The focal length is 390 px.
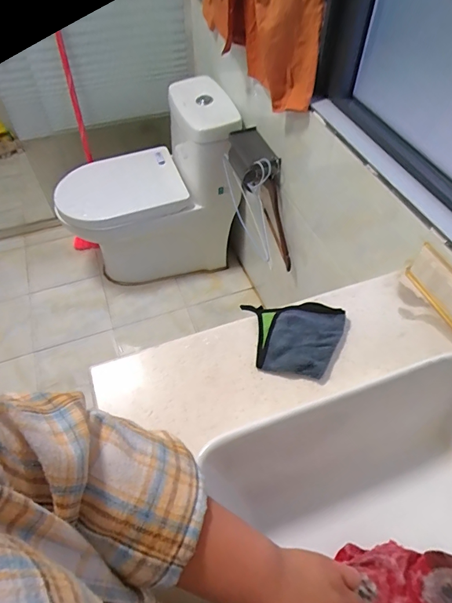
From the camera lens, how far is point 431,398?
18.70 inches

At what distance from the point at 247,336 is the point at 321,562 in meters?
0.326

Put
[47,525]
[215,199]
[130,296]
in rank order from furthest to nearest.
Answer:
1. [130,296]
2. [215,199]
3. [47,525]

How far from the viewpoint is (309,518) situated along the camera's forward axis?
1.458 ft

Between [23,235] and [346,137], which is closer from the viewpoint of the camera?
[346,137]

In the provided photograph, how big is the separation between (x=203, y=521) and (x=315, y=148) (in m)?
0.904

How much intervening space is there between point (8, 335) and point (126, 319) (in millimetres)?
412

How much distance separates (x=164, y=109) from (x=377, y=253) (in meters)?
1.084

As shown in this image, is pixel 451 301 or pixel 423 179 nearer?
pixel 451 301

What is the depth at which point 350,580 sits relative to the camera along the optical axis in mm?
342

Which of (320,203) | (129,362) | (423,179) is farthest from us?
(320,203)

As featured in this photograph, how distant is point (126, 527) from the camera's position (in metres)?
0.275

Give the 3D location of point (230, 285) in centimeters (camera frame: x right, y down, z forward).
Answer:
(1.8, -6.6, 161.0)

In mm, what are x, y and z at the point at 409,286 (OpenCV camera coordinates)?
(316, -26, 674)

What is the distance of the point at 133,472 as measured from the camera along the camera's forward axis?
0.290 metres

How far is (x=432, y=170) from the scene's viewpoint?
2.556 feet

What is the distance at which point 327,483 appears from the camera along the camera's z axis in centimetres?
46.5

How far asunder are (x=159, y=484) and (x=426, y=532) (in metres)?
0.326

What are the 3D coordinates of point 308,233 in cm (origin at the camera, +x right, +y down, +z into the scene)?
(23.8, -19.6, 112.5)

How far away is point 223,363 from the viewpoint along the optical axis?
0.590 m

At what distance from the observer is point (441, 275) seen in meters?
0.630

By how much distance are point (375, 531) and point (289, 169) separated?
904 millimetres

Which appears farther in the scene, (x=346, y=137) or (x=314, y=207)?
(x=314, y=207)
